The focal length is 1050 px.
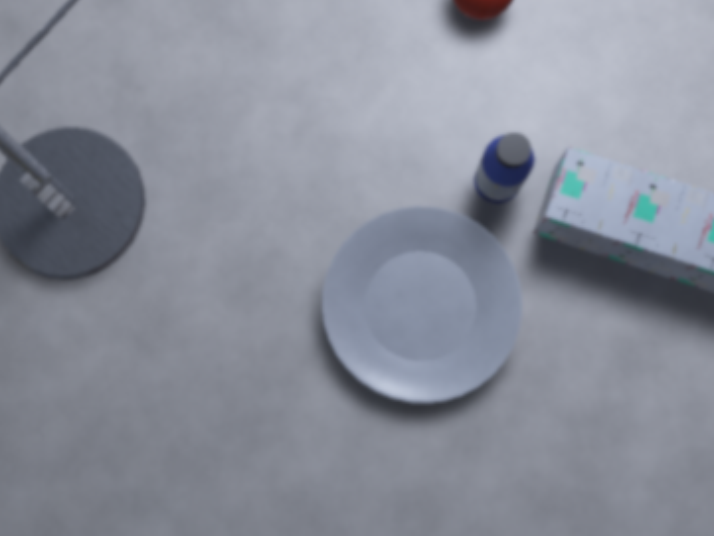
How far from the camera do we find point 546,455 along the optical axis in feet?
3.316

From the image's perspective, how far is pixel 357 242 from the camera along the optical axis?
1027mm

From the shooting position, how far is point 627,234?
0.980m

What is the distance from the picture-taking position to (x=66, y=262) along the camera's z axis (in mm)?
1028

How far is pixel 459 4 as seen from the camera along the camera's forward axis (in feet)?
3.470

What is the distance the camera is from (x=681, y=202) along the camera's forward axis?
98.6 centimetres

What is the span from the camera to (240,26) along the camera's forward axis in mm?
1089

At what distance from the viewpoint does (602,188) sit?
0.988m

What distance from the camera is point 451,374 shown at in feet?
3.318
